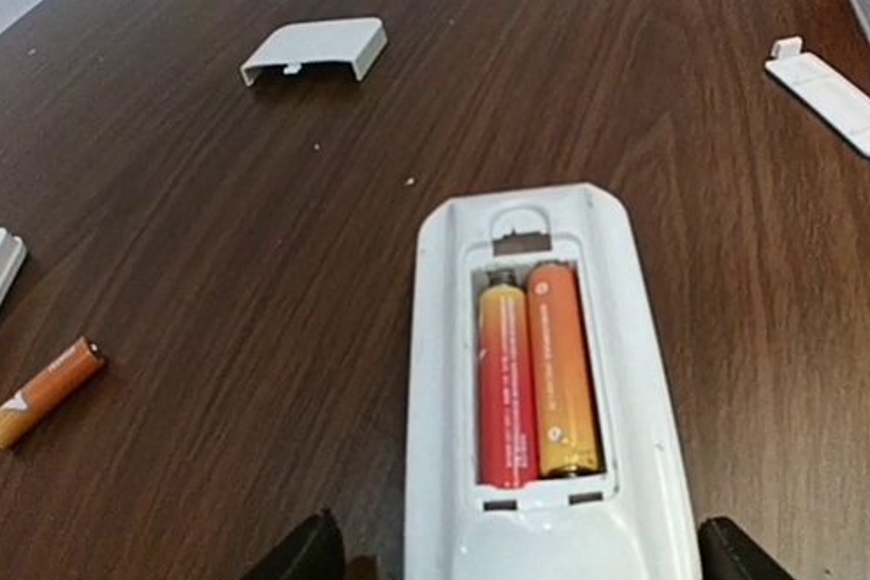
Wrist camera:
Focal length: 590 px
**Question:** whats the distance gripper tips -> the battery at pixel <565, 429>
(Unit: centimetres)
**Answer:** 2.3 cm

